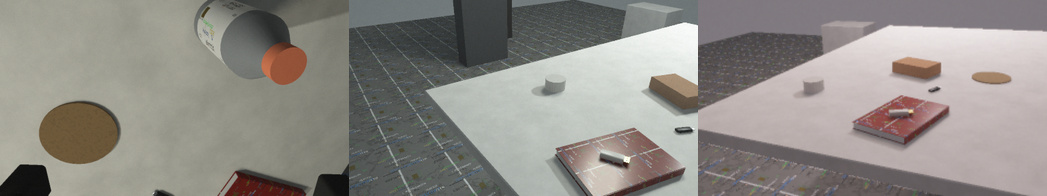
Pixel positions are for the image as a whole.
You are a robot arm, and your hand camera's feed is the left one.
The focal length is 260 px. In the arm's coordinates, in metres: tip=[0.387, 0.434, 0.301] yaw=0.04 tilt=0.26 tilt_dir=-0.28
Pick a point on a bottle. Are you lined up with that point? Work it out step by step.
Bottle: pixel (249, 41)
Where the gripper would land: (133, 31)
Gap right in the picture ≈ 0.086 m
Gap up in the picture ≈ 0.017 m (as if seen from straight overhead; perspective puts the point's pixel below the landing spot)
Picture right, in the arm's axes = (cos(yaw), sin(yaw)) = (cos(0.04), sin(0.04)) = (0.999, 0.040)
Picture up, in the arm's axes = (-sin(yaw), cos(yaw)) = (-0.040, 0.999)
Move = gap right × picture right + gap up × picture up = 0.086 × (0.999, 0.040) + 0.017 × (-0.040, 0.999) = (0.085, 0.020) m
New position = tip + move = (0.387, 0.434) + (0.085, 0.020) = (0.472, 0.454) m
Length of the move = √(0.085² + 0.020²) = 0.087 m
Lined up (within 0.02 m)? 0.087 ≥ 0.02, so no
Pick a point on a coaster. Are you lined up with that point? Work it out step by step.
Coaster: pixel (78, 133)
Where the gripper would land: (133, 31)
Gap right in the picture ≈ -0.084 m
Gap up in the picture ≈ -0.134 m
Picture right, in the arm's axes = (cos(yaw), sin(yaw)) = (cos(0.04), sin(0.04)) = (0.999, 0.040)
Picture up, in the arm's axes = (-sin(yaw), cos(yaw)) = (-0.040, 0.999)
Move = gap right × picture right + gap up × picture up = -0.084 × (0.999, 0.040) + (-0.134) × (-0.040, 0.999) = (-0.079, -0.137) m
New position = tip + move = (0.387, 0.434) + (-0.079, -0.137) = (0.308, 0.297) m
Length of the move = √((-0.079)² + (-0.137)²) = 0.158 m
Lined up (within 0.02 m)? 0.158 ≥ 0.02, so no
